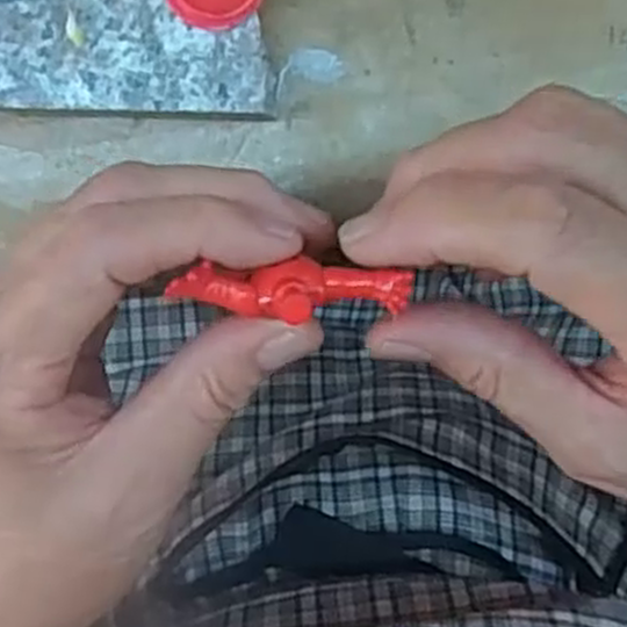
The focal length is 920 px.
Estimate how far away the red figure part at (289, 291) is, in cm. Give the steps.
Endpoints: (163, 294), (415, 278)
Physical span ≈ 5.4 cm
Apparent span = √((415 - 163)² + (294 - 278)²) = 253 px
Distance = focal length × physical span / apparent span = 920 × 5.4 / 253 = 19.6 cm
